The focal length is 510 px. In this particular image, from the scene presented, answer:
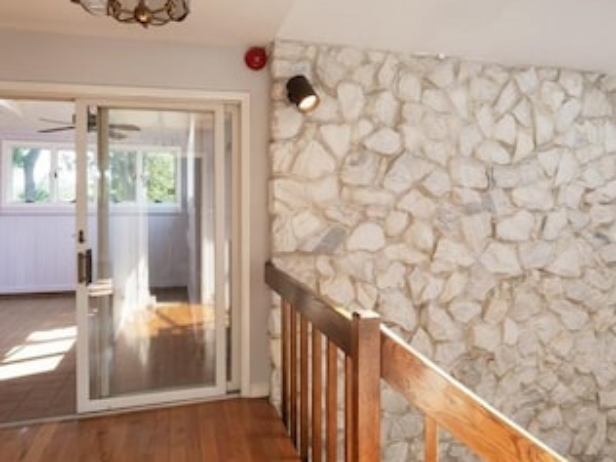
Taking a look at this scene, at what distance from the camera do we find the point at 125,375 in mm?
3142

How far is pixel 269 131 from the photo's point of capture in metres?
3.09

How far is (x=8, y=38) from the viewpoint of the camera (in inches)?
112

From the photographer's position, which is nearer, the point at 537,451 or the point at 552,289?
the point at 537,451

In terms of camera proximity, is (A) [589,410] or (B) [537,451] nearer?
(B) [537,451]

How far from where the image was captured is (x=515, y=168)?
11.2 feet

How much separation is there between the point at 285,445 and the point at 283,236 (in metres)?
1.13

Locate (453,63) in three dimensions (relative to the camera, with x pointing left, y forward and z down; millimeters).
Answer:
(-945, 3279, -1082)

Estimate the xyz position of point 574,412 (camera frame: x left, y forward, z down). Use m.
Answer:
(-1.90, 3.58, 1.29)

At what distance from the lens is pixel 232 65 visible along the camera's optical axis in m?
3.06

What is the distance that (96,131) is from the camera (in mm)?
3063

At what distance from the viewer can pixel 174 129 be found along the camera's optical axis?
321cm

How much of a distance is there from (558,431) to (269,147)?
2.80 metres

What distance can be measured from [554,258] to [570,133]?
883 mm

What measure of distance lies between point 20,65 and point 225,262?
1.56 m

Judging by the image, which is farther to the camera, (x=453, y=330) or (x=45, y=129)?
(x=45, y=129)

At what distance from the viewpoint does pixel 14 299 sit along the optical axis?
668cm

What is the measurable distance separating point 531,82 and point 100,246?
9.82 feet

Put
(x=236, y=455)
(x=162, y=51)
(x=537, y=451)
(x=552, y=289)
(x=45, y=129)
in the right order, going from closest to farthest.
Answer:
1. (x=537, y=451)
2. (x=236, y=455)
3. (x=162, y=51)
4. (x=552, y=289)
5. (x=45, y=129)

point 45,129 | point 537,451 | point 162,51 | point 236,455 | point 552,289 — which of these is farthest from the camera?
point 45,129

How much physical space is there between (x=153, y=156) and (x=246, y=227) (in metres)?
0.73

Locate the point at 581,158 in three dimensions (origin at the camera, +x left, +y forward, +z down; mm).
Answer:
(-1949, 3566, -511)
